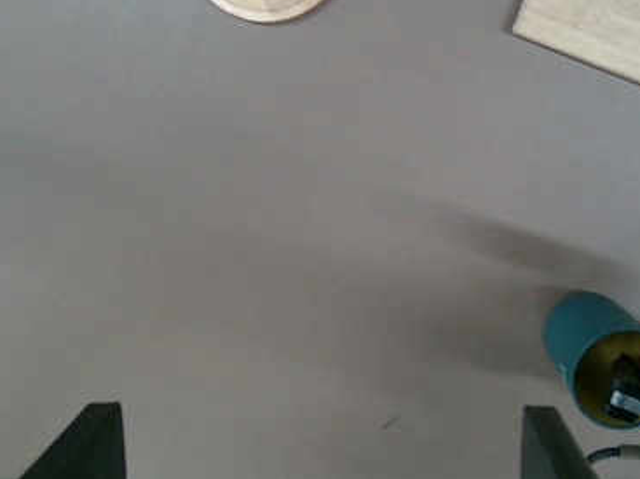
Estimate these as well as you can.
Prompt: Has point (x=236, y=286) got more than 40cm of space between it and the camera? (yes/no)
Response: Yes.

Prompt: what is distance of point (x=196, y=326) to the camera
Reply in plain English.
Response: The distance from the camera to point (x=196, y=326) is 62.0cm.

Prompt: How far from the camera would you say point (x=197, y=44) is? Reply in plain English.
Response: The camera sees point (x=197, y=44) at a depth of 56.6cm.

Prompt: From this vantage point, how far off is point (x=621, y=108)? Reply in plain English.
Response: From the lens, point (x=621, y=108) is about 54.6cm away.

Prompt: depth of point (x=177, y=128)
Reply in plain English.
Response: Relative to the camera, point (x=177, y=128) sits at a depth of 58.3cm.

